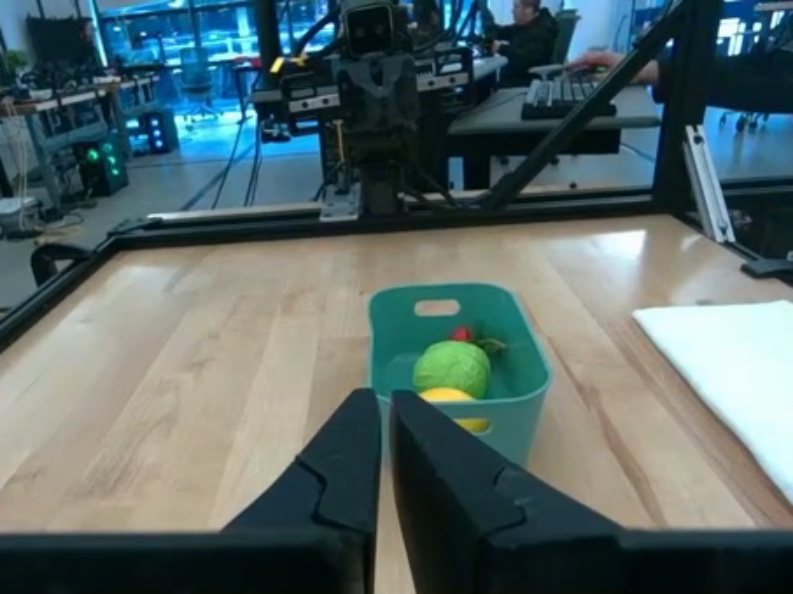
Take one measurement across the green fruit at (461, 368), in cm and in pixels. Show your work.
Actual size ≈ 4.7 cm
Edges: (418, 364), (489, 372)
Apparent size = √((489 − 418)² + (372 − 364)²) = 71 px
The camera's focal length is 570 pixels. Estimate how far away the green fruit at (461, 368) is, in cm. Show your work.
Distance from the camera = focal length × actual size / apparent size = 570 × 4.7 / 71 = 37.7 cm
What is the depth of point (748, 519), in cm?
28.1
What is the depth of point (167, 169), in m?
5.179
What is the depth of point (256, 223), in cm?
77.9
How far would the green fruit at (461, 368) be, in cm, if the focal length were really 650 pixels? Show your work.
Distance from the camera = focal length × actual size / apparent size = 650 × 4.7 / 71 = 43.0 cm
